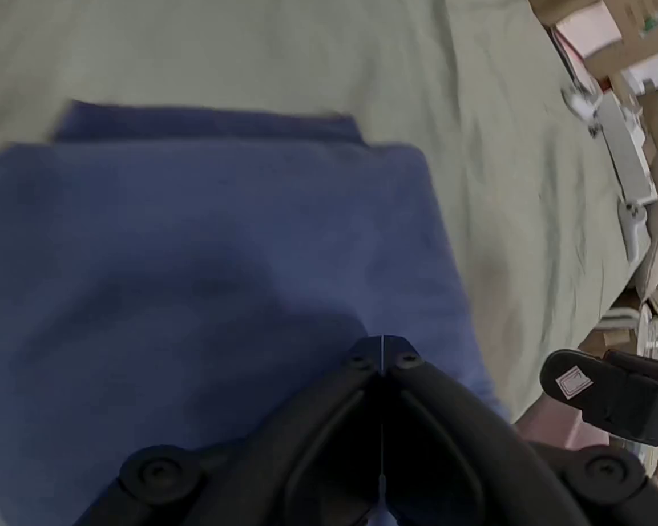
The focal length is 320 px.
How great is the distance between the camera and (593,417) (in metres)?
0.148

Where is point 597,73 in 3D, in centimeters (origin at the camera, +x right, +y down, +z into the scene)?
(83.0, -57.0, 64.5)

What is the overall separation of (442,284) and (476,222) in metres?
0.069

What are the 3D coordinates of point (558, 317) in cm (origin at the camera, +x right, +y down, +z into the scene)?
(22.0, 6.3, 26.4)

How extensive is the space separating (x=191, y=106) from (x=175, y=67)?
24mm

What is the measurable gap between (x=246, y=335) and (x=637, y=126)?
0.914m

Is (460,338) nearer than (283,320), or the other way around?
(283,320)

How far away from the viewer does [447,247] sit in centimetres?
18.7

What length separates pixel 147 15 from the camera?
0.121 m

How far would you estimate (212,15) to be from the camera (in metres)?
0.139

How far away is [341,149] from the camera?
0.162 meters

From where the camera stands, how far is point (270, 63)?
15.5 centimetres

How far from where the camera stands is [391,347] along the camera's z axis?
0.104 metres

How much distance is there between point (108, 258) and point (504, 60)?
422 millimetres

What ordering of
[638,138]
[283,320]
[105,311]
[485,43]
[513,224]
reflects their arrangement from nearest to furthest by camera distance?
[105,311] < [283,320] < [513,224] < [485,43] < [638,138]

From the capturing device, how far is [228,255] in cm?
13.1

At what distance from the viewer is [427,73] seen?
8.45 inches

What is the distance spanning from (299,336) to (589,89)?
83.0cm

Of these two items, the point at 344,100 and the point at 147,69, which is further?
the point at 344,100

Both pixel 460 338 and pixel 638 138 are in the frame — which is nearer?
pixel 460 338

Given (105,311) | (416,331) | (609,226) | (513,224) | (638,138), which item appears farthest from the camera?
(638,138)

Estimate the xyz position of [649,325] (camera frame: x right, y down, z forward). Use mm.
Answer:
(806, 213, 553)

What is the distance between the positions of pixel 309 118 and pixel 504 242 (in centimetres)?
17.6
